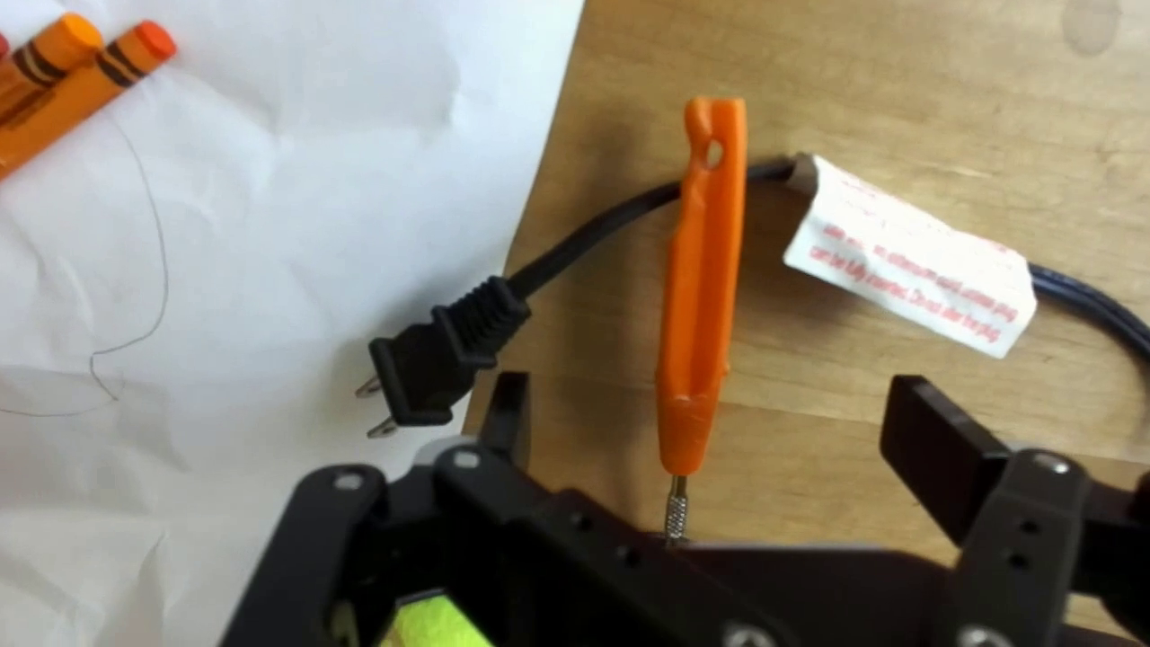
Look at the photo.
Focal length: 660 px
- Measure the width of the white tag from the image. Answer in metres. Answer in JSON.
- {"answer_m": 0.025}
- Let me know the depth of the white tag. Answer in metres. Answer in JSON.
- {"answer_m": 0.154}
